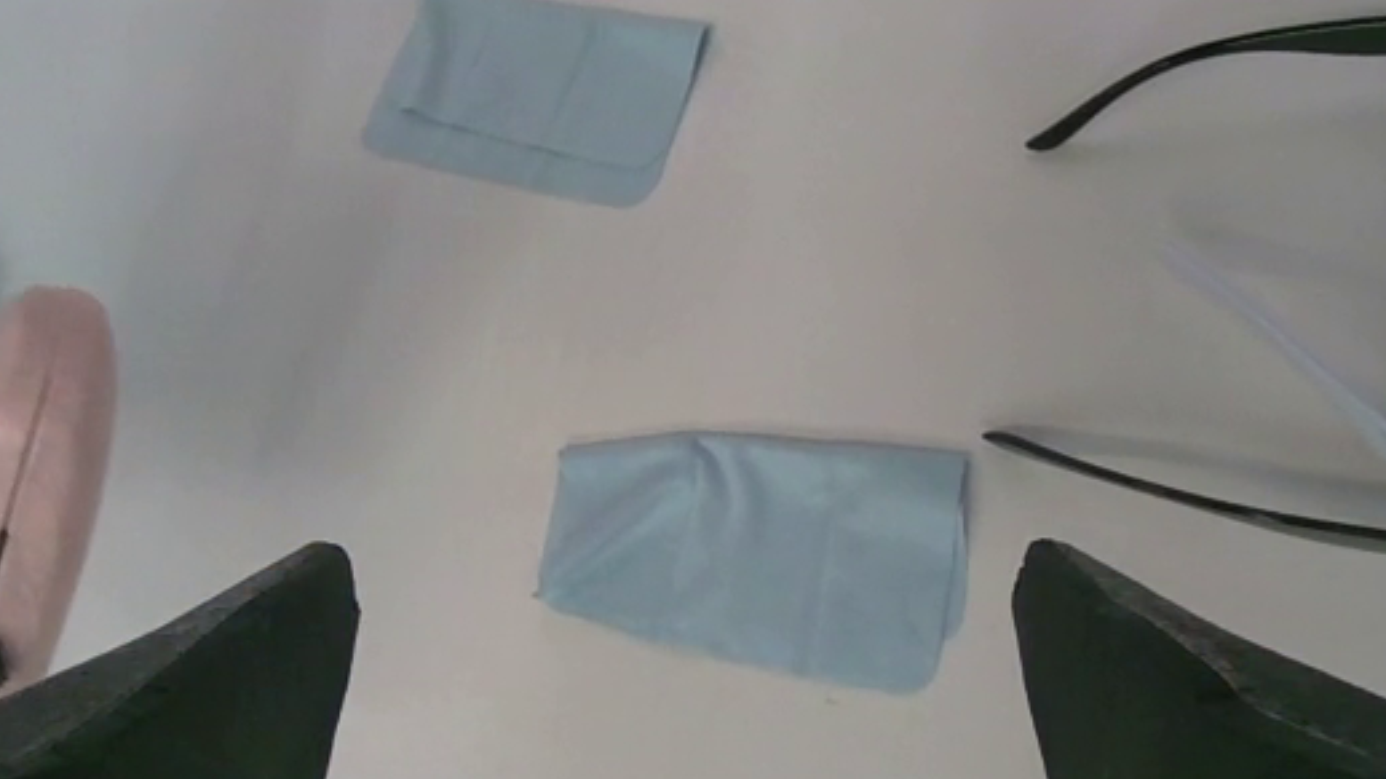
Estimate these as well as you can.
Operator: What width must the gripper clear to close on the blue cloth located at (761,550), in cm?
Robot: It's about 7.1 cm across.
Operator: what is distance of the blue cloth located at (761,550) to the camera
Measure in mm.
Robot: 359 mm, roughly.
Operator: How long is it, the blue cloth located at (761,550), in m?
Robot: 0.138 m end to end.
